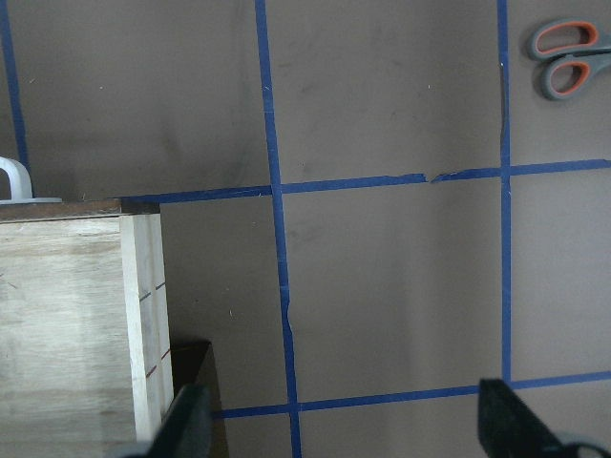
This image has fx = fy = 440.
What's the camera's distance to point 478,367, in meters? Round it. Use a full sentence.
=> Relative to the camera, point 478,367 sits at a depth of 0.49 meters.
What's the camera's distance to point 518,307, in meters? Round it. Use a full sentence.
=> Relative to the camera, point 518,307 sits at a depth of 0.48 meters.
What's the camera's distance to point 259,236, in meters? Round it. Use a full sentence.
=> Relative to the camera, point 259,236 sits at a depth of 0.46 meters.
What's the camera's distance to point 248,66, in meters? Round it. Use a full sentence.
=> Relative to the camera, point 248,66 sits at a depth of 0.43 meters.
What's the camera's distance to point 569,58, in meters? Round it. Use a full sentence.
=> Relative to the camera, point 569,58 sits at a depth of 0.44 meters.
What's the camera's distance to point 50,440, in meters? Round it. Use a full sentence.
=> Relative to the camera, point 50,440 sits at a depth of 0.34 meters.
